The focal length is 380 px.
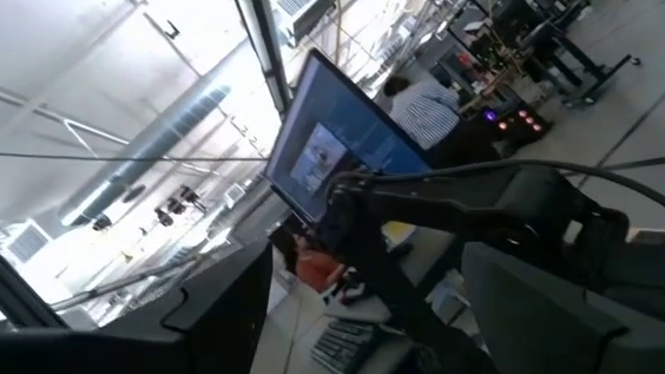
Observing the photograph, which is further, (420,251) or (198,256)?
(198,256)

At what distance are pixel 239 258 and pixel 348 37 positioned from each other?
4942mm

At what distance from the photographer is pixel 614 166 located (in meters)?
2.79

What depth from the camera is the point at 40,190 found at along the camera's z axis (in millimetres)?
3242

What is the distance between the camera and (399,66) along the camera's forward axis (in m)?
4.91

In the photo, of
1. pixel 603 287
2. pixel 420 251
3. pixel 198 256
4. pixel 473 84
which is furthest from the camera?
pixel 473 84

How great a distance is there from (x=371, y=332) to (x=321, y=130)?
546 millimetres

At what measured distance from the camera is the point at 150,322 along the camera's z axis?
0.06 metres

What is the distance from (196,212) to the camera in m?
4.80

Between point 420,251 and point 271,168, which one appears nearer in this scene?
point 420,251

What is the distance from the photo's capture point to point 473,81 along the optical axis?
5.20m

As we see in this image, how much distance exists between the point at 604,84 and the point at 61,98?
5.31m

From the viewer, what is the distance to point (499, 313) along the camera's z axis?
0.09 metres

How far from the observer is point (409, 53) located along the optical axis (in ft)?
16.23

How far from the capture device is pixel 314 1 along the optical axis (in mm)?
3542

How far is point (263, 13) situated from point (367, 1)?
253.6 centimetres

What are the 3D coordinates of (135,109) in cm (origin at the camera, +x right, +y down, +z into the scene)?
(-177.5, -69.9, 342.8)

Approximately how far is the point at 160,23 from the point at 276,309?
4.22m

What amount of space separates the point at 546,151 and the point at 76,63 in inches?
172.72

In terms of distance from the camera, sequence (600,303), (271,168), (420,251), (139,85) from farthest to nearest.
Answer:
(139,85) > (271,168) > (420,251) > (600,303)

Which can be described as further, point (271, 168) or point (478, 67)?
point (478, 67)

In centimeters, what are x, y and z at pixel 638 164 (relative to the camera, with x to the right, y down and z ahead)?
(209.0, -15.3, 259.1)

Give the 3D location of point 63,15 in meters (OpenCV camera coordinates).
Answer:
(-1.588, -1.007, 2.242)
